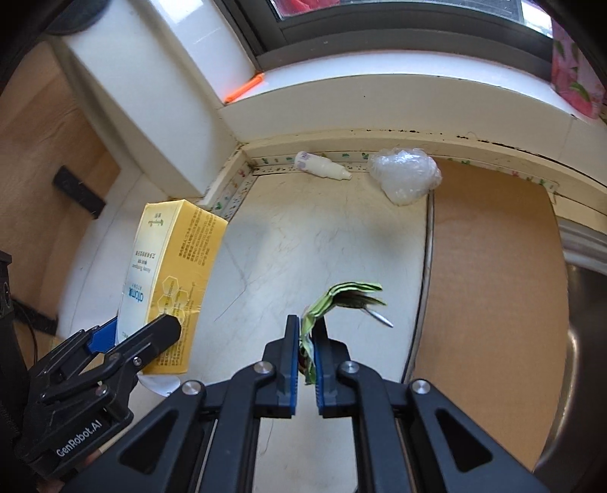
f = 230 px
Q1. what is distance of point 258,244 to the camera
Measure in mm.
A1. Around 263 mm

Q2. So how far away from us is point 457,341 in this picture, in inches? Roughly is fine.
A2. Around 6 in

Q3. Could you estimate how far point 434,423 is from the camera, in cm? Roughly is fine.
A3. Around 5 cm

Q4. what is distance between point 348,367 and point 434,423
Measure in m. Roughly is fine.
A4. Around 0.04 m

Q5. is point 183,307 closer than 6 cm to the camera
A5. No

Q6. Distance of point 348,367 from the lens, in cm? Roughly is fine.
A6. Around 8 cm

